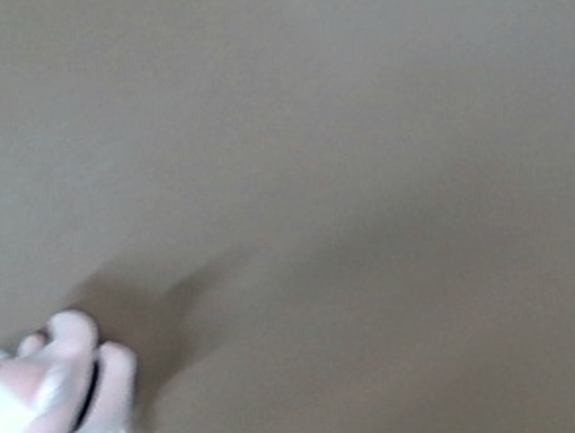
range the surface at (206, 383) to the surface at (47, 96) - 0.29 metres
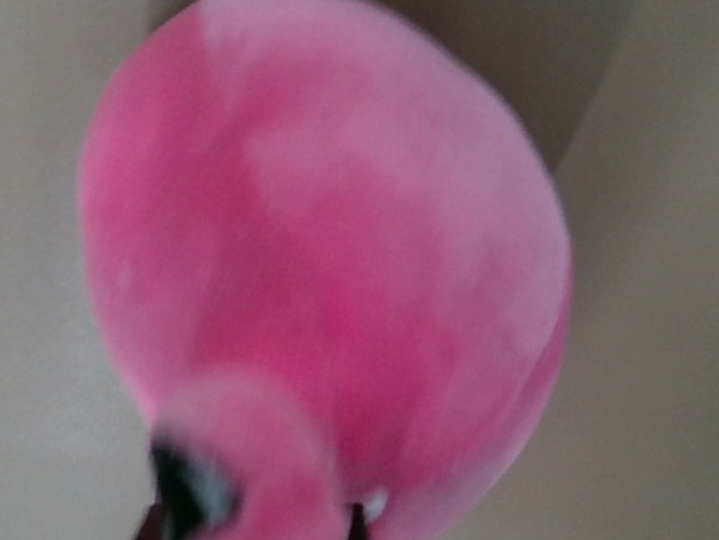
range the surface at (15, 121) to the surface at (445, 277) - 0.18 metres
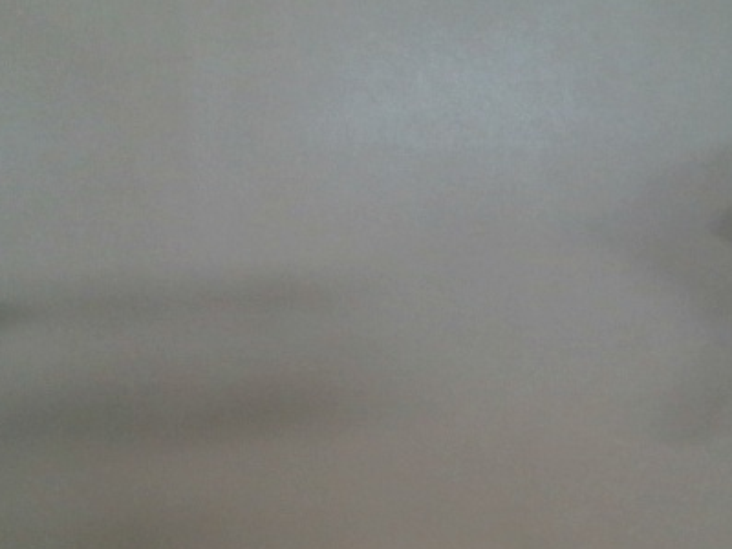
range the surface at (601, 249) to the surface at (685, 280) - 0.09 metres
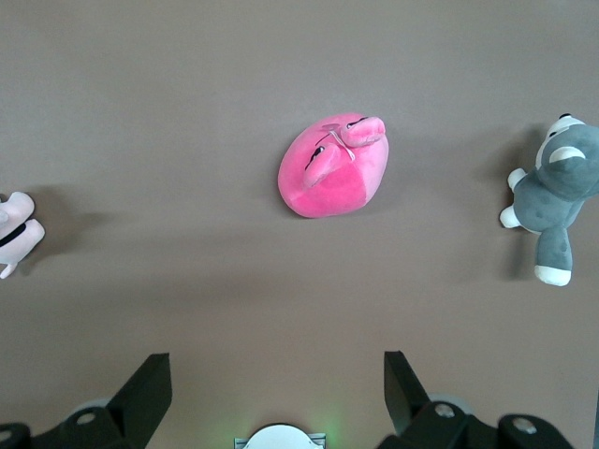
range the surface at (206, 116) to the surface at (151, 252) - 0.26 metres
